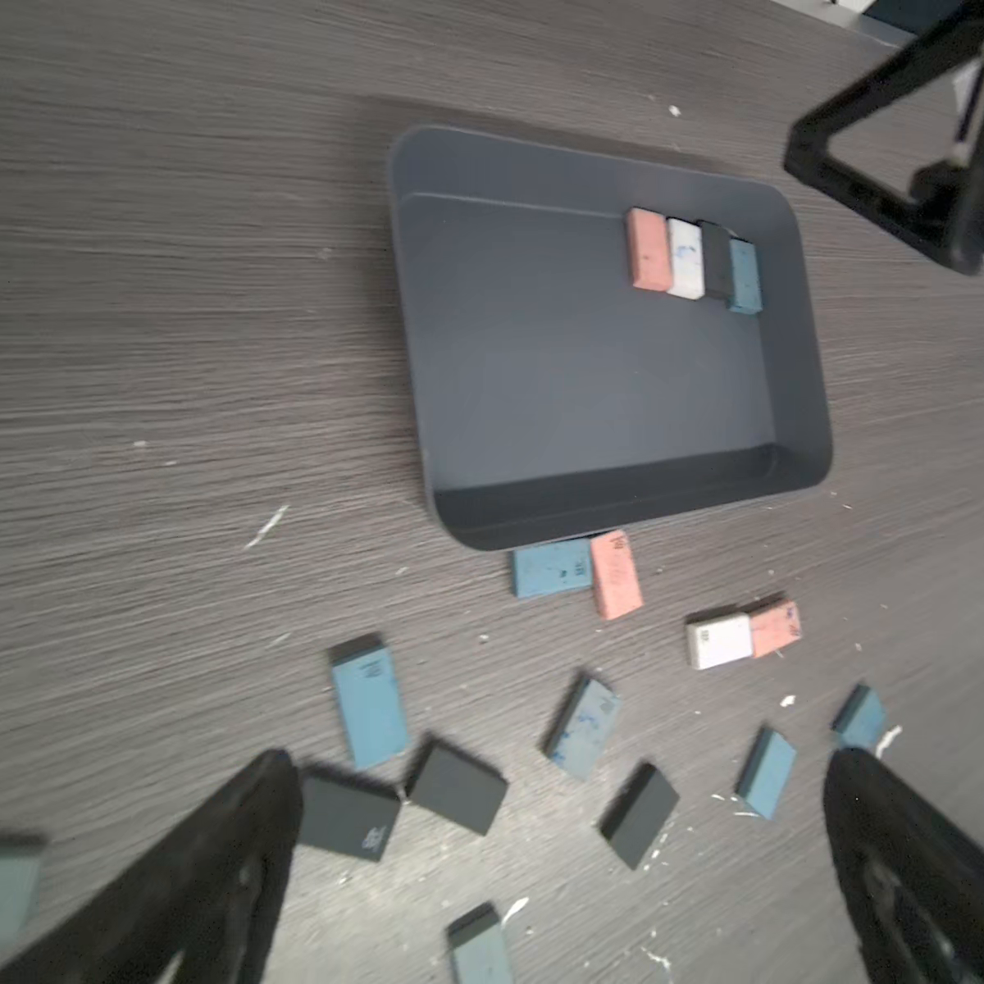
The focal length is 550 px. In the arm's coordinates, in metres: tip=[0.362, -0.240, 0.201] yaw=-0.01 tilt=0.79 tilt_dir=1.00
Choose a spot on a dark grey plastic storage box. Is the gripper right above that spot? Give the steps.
Dark grey plastic storage box: at (612, 404)
Going straight down, the gripper lands at: (369, 656)
Error right in the picture ≈ 0.134 m
Error up in the picture ≈ 0.129 m
Picture right, in the arm's axes = (cos(yaw), sin(yaw)) = (cos(-0.01), sin(-0.01)) = (1.000, -0.010)
Picture up, in the arm's axes = (-sin(yaw), cos(yaw)) = (0.010, 1.000)
Move = error right * picture right + error up * picture up = 0.134 * (1.000, -0.010) + 0.129 * (0.010, 1.000) = (0.135, 0.128) m
New position = tip + move = (0.362, -0.240) + (0.135, 0.128) = (0.497, -0.112) m
Length of the move = sqrt(0.135^2 + 0.128^2) = 0.186 m
Lined up (within 0.02 m)? 0.186 >= 0.02, so no
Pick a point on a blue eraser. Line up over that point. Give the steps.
Blue eraser: at (764, 776)
Going straight down, the gripper lands at: (369, 656)
Error right in the picture ≈ 0.248 m
Error up in the picture ≈ -0.085 m
Picture right, in the arm's axes = (cos(yaw), sin(yaw)) = (cos(-0.01), sin(-0.01)) = (1.000, -0.010)
Picture up, in the arm's axes = (-sin(yaw), cos(yaw)) = (0.010, 1.000)
Move = error right * picture right + error up * picture up = 0.248 * (1.000, -0.010) + (-0.085) * (0.010, 1.000) = (0.247, -0.087) m
New position = tip + move = (0.362, -0.240) + (0.247, -0.087) = (0.609, -0.327) m
Length of the move = sqrt(0.247^2 + (-0.087)^2) = 0.262 m
Lined up already (within 0.02 m)? 0.262 >= 0.02, so no
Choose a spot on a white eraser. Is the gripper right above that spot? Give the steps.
White eraser: at (688, 284)
Going straight down, the gripper lands at: (369, 656)
Error right in the picture ≈ 0.184 m
Error up in the picture ≈ 0.206 m
Picture right, in the arm's axes = (cos(yaw), sin(yaw)) = (cos(-0.01), sin(-0.01)) = (1.000, -0.010)
Picture up, in the arm's axes = (-sin(yaw), cos(yaw)) = (0.010, 1.000)
Move = error right * picture right + error up * picture up = 0.184 * (1.000, -0.010) + 0.206 * (0.010, 1.000) = (0.186, 0.204) m
New position = tip + move = (0.362, -0.240) + (0.186, 0.204) = (0.548, -0.036) m
Length of the move = sqrt(0.186^2 + 0.204^2) = 0.276 m
Lined up (within 0.02 m)? 0.276 >= 0.02, so no
